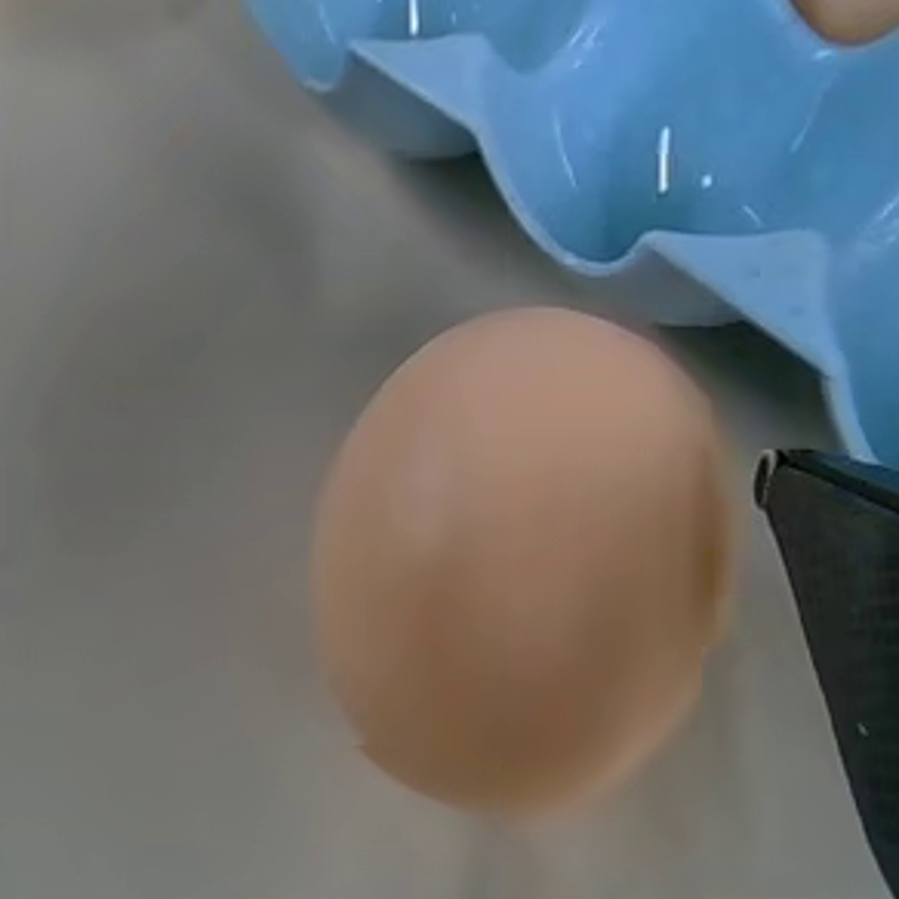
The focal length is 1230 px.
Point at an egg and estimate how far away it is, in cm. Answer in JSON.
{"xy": [524, 524], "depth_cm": 10.0}
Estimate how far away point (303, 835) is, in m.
0.115
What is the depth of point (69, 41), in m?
0.198
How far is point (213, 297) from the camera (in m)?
0.161
